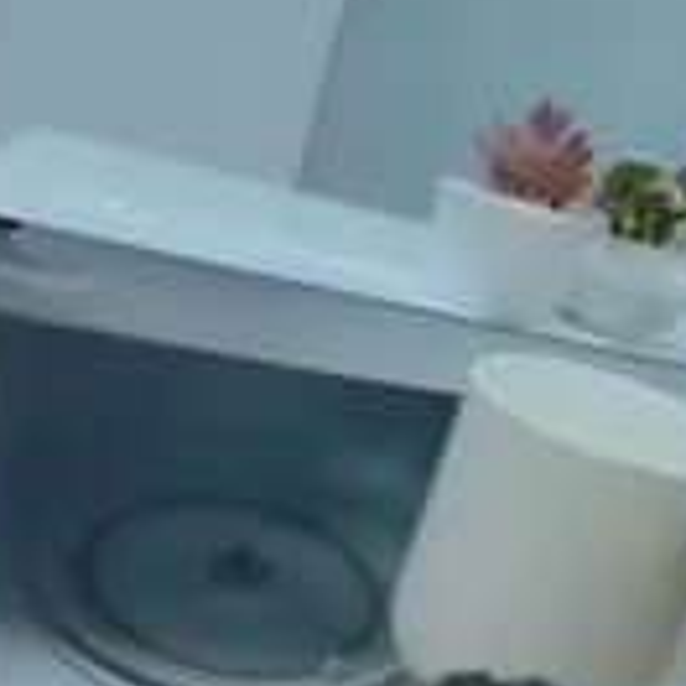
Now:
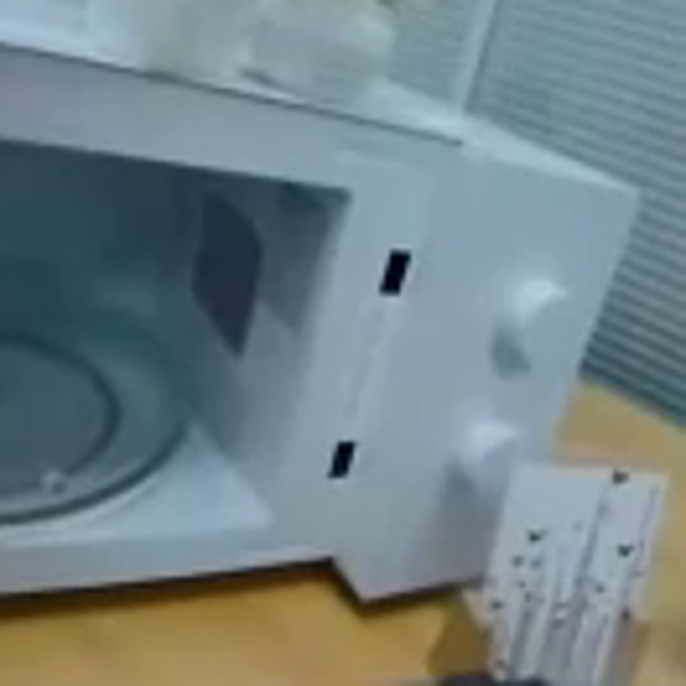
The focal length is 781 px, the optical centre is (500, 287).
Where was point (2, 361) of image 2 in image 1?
[277, 541]
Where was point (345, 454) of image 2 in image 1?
hidden
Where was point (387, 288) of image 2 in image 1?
hidden
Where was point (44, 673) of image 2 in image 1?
out of view
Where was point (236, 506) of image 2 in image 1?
out of view
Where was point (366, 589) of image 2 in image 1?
out of view
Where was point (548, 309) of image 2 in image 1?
out of view
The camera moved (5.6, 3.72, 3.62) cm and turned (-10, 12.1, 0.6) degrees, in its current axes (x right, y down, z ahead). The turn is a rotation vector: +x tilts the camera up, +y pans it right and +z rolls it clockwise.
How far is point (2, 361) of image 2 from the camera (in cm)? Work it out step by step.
Same point in image 1: (277, 541)
Lens distortion: too large to triangulate
Depth by eye: about 42.3 cm
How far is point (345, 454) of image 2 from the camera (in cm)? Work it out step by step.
Same point in image 1: hidden, so can't triangulate
Depth by eye: about 38.6 cm
